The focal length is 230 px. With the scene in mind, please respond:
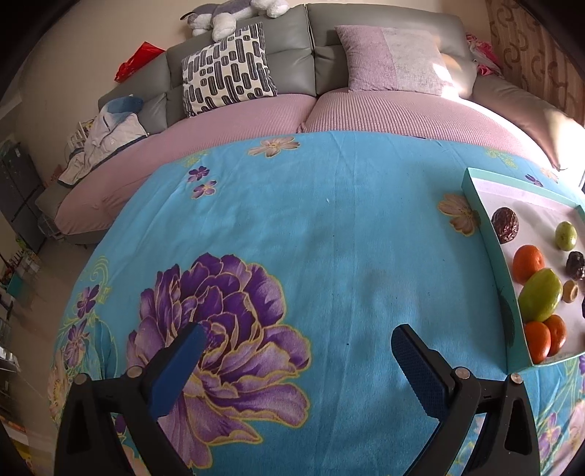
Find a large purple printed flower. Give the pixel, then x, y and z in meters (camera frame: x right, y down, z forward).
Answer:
(223, 318), at (-0.059, 0.049, 0.171)

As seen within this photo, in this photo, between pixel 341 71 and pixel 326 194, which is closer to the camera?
pixel 326 194

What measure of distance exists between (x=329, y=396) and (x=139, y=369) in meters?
0.113

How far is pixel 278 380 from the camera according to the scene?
0.450 feet

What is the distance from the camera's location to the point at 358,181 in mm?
257

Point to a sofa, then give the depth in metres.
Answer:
[255, 109], 0.575 metres

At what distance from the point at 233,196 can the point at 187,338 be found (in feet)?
0.733

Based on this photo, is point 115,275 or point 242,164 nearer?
point 115,275

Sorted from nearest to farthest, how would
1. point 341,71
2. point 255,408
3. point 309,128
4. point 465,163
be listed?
point 255,408, point 465,163, point 309,128, point 341,71

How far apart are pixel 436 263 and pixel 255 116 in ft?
1.928

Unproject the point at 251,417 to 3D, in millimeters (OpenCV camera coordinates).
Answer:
(-30, 107, 121)

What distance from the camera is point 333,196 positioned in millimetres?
246

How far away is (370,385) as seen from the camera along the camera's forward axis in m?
0.125

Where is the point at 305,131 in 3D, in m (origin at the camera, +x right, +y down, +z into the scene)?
(0.020, -0.291, 0.456)

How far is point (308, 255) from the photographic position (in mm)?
200

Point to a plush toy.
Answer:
[234,14]

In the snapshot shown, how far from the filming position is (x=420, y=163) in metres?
0.266

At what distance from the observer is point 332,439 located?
0.347 ft

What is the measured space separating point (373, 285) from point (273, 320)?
0.271 ft

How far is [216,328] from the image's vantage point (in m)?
0.166
